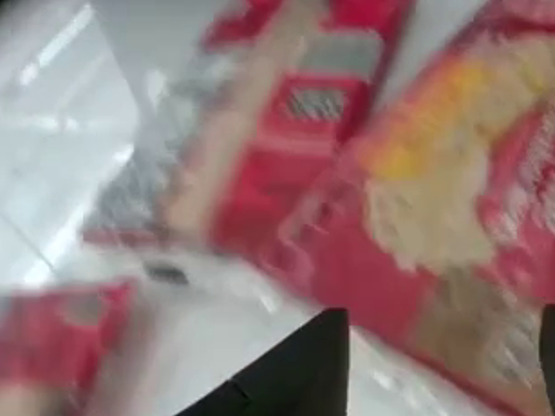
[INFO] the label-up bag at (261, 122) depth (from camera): 0.238 meters
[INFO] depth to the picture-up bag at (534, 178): 0.171 meters
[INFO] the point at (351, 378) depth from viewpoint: 0.167 meters
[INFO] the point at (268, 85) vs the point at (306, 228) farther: the point at (268, 85)
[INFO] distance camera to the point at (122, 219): 0.239 meters
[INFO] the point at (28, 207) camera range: 0.281 meters
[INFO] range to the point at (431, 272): 0.164 meters
